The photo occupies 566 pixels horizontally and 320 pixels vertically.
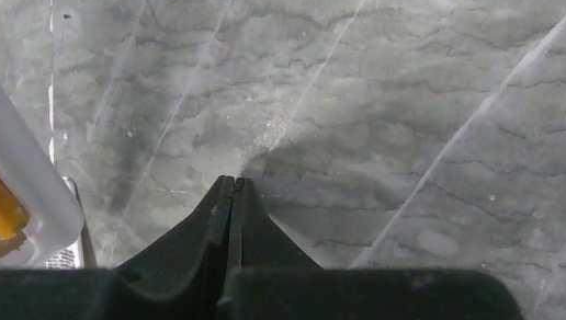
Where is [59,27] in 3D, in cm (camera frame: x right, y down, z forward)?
(-8.5, -5.0, 17.3)

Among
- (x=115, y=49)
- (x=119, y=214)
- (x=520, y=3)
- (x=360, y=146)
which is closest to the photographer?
(x=520, y=3)

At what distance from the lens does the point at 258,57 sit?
0.457 ft

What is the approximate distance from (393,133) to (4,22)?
0.537ft

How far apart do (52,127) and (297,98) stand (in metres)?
0.113

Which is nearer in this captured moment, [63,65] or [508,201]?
[508,201]

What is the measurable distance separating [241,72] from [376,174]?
5.0 cm

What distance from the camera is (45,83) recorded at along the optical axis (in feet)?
0.606

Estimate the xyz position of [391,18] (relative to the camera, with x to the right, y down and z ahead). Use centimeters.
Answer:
(2.7, -3.6, 11.9)

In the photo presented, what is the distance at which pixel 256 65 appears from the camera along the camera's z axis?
0.460 ft

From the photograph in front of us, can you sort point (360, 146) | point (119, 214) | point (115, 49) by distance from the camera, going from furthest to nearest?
1. point (119, 214)
2. point (115, 49)
3. point (360, 146)

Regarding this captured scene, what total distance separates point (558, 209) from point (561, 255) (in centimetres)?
1.2

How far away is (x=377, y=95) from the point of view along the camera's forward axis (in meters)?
0.127

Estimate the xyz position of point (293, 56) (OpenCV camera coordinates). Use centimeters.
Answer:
(0.3, -3.0, 13.4)

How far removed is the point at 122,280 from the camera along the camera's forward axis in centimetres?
4.0

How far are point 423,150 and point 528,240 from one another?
0.032m

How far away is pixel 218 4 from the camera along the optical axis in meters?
0.140

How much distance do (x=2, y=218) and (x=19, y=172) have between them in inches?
0.56

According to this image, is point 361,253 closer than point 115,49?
Yes

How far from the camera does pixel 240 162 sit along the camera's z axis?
153 mm

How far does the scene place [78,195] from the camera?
0.638ft

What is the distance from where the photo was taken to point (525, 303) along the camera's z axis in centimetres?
12.6
